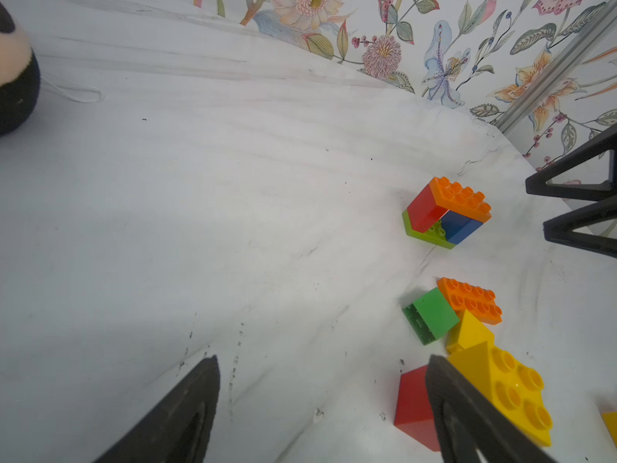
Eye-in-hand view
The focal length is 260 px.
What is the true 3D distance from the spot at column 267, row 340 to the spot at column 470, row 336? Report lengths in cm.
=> 16.6 cm
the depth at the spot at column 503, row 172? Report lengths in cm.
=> 50.8 cm
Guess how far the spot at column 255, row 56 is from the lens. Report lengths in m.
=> 0.390 m
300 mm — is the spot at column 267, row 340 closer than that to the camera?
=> yep
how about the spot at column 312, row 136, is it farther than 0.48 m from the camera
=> nope
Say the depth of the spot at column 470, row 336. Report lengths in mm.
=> 208 mm
